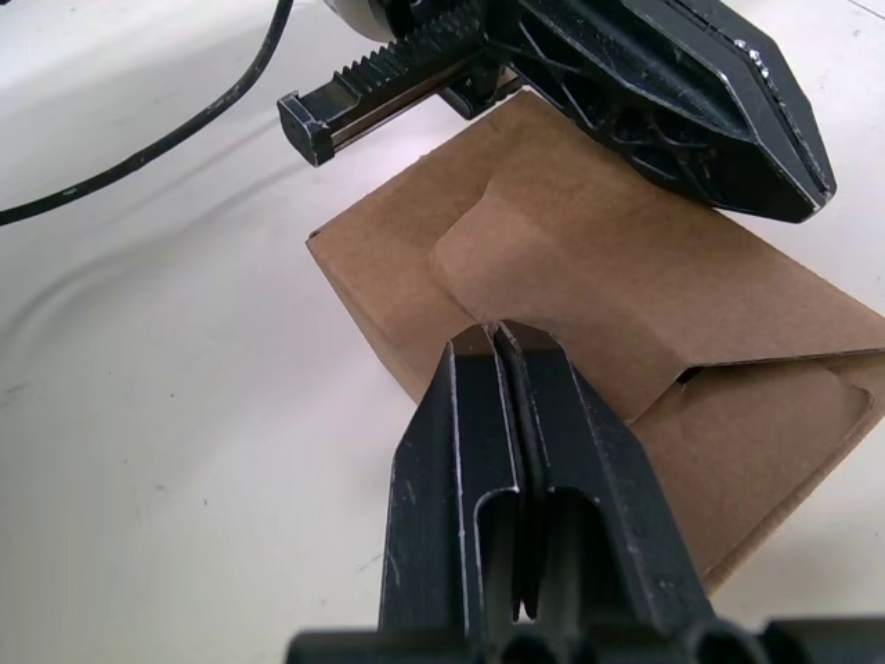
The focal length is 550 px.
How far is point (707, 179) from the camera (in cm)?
9.8
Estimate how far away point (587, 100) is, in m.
0.107
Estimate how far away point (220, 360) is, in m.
0.182
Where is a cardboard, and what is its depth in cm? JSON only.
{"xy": [741, 365], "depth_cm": 9.7}
